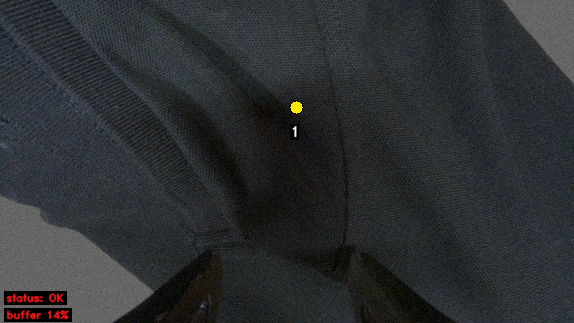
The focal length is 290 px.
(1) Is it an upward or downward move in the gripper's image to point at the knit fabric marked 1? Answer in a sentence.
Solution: As shown by the wrist cam, the gripper reaches the knit fabric marked 1 in aim by moving up.
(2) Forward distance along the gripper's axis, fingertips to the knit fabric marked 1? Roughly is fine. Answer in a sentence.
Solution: Depth-wise, along the approach, the knit fabric marked 1 lies in front of the fingers by 0.03 m.
